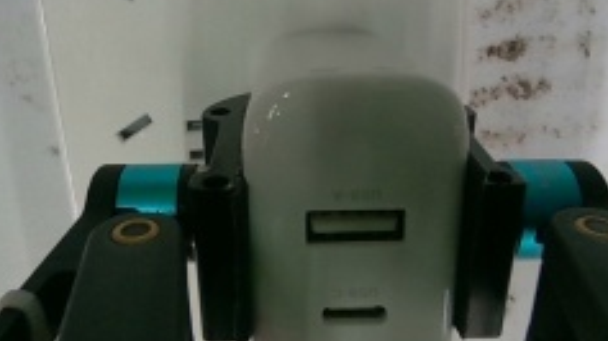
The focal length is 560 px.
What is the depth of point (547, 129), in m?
0.15
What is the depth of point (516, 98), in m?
0.15
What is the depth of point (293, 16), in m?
0.11
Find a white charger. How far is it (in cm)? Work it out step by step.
Location: (357, 126)
Edges: (250, 217), (457, 217)
Size in pixels = 457 − 250 = 207 px
Real size ≈ 3.2 cm
Depth = focal length × real size / size in pixels = 560 × 3.2 / 207 = 8.7 cm
